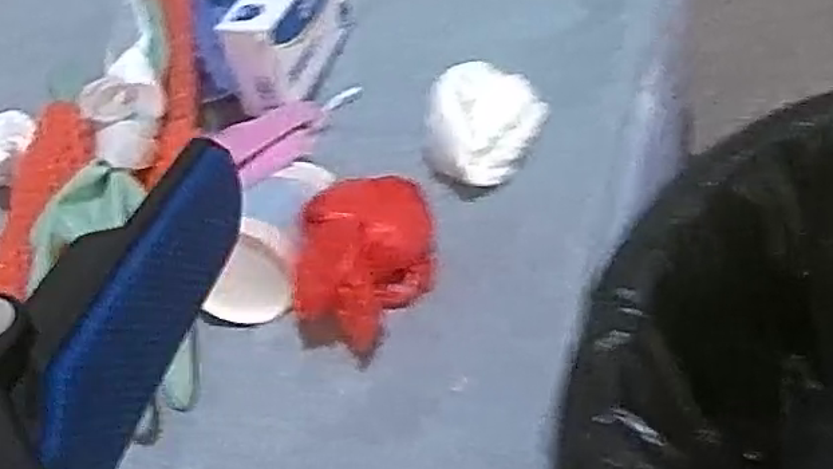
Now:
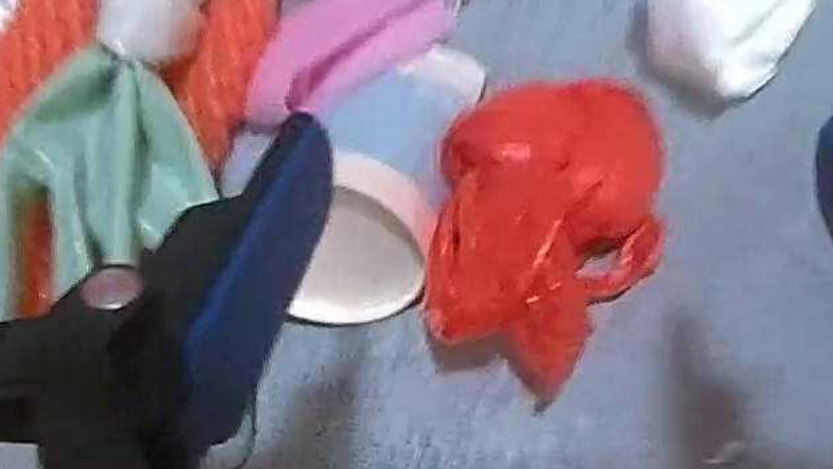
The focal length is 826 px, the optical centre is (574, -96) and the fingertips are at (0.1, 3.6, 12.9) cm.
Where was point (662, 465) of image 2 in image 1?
[430, 398]
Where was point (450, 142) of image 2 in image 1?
[306, 215]
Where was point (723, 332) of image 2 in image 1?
[468, 324]
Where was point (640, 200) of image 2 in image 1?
[417, 247]
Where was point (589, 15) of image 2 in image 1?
[400, 138]
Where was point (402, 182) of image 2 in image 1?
[280, 236]
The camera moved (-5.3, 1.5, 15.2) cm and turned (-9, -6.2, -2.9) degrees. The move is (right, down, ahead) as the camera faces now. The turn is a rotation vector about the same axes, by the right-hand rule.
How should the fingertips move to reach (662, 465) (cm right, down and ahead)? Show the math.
In image 1: (430, 398)
Lens distortion: significant, but it mostly cancels in the depth
With the camera's turn undone = (430, 398) rotated by (9, 6.2, 2.9) degrees = (509, 226)
Shift in y = 226 - 465 = -239 px
Pixels from centre = 226 - (-96) = 322 px
Depth = (focal length * move down - pixels from centre * move ahead) / shift = (826 * 1.5 - 322 * 15.2) / (-239) = (1239 - 4894.4) / (-239) = -3655.4 / (-239) = 15.3 cm
Right of the camera ≈ 2.0 cm
Down from the camera ≈ 12.6 cm
From the fingertips = (right, down, depth) - fingertips = (2.0, 12.6, 15.3) - (0.1, 3.6, 12.9) = (1.9, 9.0, 2.4) cm
Between the fingers? no
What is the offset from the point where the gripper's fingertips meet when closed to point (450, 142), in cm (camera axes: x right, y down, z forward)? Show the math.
In image 1: (306, 215)
Lens distortion: too large to triangulate
Depth by eye ≈ 20.1 cm
Right of the camera ≈ -3.1 cm
Down from the camera ≈ 6.0 cm
From the fingertips = (right, down, depth) - fingertips = (-3.1, 6.0, 20.1) - (0.1, 3.6, 12.9) = (-3.2, 2.4, 7.2) cm
Between the fingers? no
